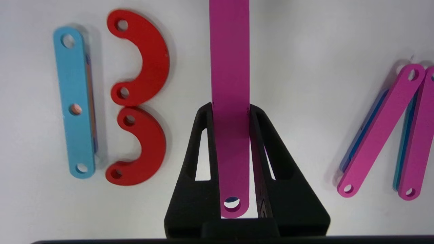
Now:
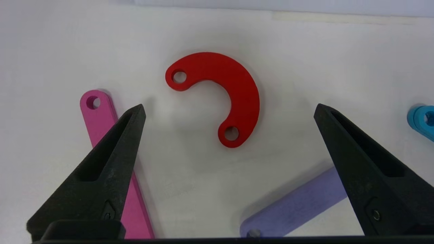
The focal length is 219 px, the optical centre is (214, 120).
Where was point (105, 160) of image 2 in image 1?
on the gripper
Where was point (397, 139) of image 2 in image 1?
out of view
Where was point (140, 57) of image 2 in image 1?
out of view
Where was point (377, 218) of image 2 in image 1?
on the gripper
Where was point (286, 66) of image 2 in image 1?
out of view
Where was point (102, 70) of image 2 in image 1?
out of view
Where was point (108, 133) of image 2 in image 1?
on the gripper
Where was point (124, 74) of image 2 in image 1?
out of view
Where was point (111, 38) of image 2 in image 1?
out of view
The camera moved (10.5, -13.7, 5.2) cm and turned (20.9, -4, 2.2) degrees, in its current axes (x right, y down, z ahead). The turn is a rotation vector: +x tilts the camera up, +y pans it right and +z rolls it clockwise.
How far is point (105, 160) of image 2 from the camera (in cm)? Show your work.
Match in image 1: it moves with the camera, so can't triangulate
Estimated depth ≈ 8.5 cm
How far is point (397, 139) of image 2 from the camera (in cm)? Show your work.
Match in image 1: out of view, so can't triangulate
Estimated depth ≈ 14.7 cm
